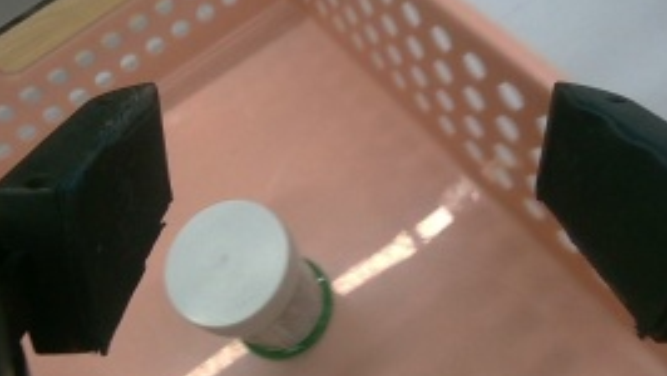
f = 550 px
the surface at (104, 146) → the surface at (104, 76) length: 20.0 cm.
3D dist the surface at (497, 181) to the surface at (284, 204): 8.7 cm.
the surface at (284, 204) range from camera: 23.0 cm.
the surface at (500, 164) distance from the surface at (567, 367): 6.9 cm.
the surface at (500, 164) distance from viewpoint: 18.7 cm.
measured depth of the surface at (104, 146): 8.2 cm.
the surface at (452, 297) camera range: 19.7 cm.
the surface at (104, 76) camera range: 26.0 cm.
